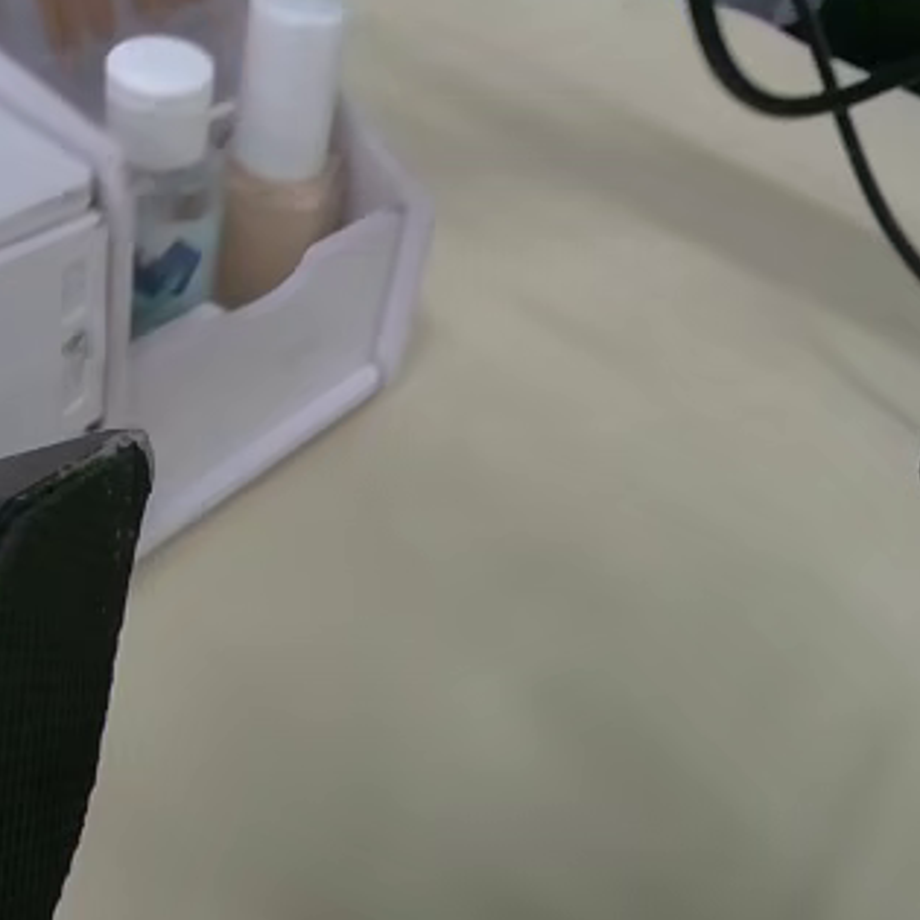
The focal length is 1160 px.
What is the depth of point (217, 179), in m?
0.280
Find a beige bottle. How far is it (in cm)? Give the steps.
Pixel: (281, 165)
Edge pixels: (234, 140), (330, 150)
Size in the image = √((330 - 234)² + (150 - 140)²) = 97 px
Physical size ≈ 2.5 cm
Depth = focal length × physical size / size in the image = 1160 × 2.5 / 97 = 29.9 cm
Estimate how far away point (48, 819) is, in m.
0.076
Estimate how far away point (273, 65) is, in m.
0.278
